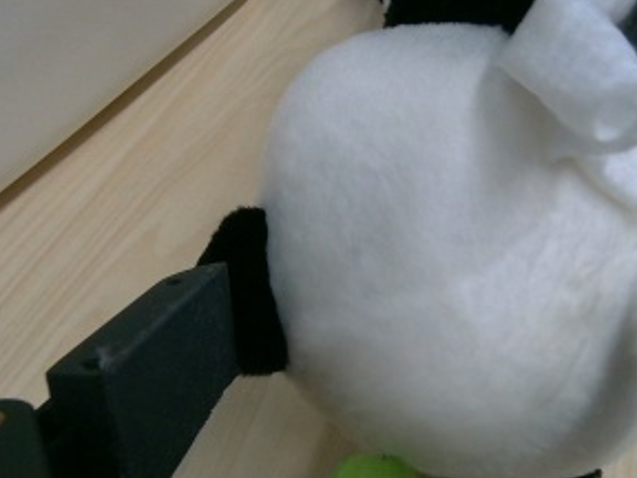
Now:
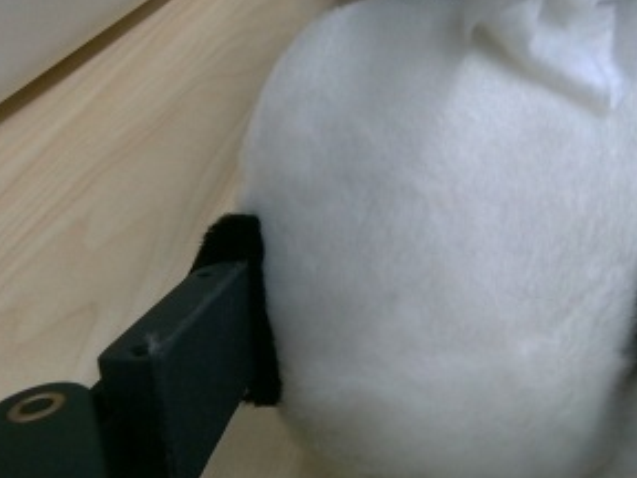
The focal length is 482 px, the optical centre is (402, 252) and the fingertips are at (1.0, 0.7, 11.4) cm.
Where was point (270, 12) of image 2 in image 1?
[311, 32]
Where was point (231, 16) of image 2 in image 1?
[274, 38]
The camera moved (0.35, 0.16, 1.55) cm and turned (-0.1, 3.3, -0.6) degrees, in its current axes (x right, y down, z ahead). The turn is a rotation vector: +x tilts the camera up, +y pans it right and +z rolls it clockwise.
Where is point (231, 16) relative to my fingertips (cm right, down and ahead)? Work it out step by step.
In image 1: (274, 38)
Lens distortion: small
Without the rotation = (274, 38) rotated by (0.1, -3.3, 0.6) degrees = (246, 32)
Shift in y = 32 - 16 = 16 px
Pixels from centre = 32 - 252 = -220 px
Depth = (focal length * move down - pixels from centre * move ahead) / shift = (482 * 0.16 - (-220) * 1.55) / 16 = (77.12 - (-341)) / 16 = 418.12 / 16 = 26.1 cm
Right of the camera: about -9.4 cm
Down from the camera: about -12.9 cm
From the fingertips = (right, down, depth) - fingertips = (-9.4, -12.9, 26.1) - (1.0, 0.7, 11.4) = (-10.4, -13.6, 14.7) cm
Is that point where the fingertips would close? no
